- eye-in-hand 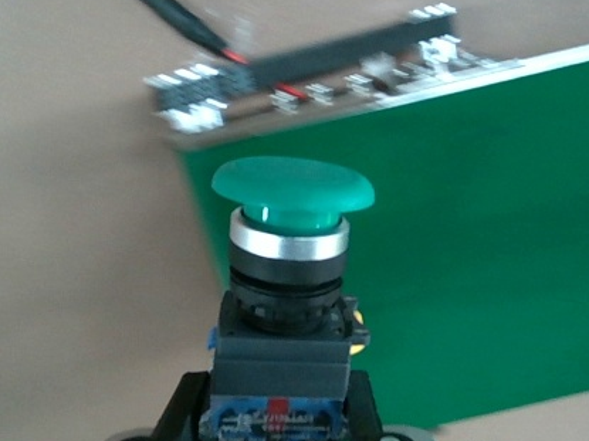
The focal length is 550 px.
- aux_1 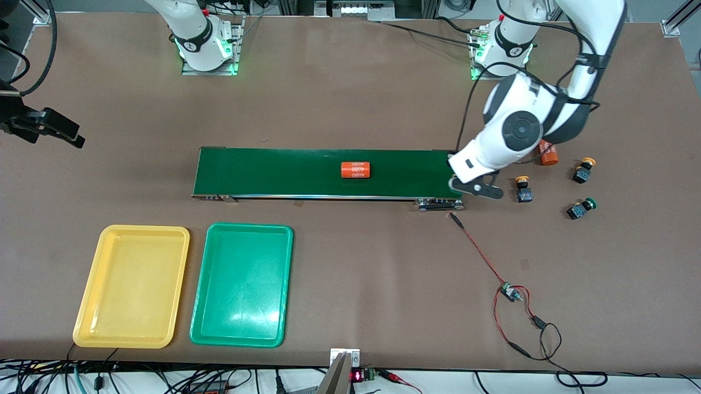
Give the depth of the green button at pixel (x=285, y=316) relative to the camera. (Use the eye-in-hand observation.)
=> Close to 13.5 cm.
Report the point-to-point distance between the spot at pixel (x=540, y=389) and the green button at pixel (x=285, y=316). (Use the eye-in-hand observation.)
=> Estimated: 16.2 cm.
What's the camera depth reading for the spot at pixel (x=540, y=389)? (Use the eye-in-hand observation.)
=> The camera is 24.2 cm from the spot at pixel (x=540, y=389).
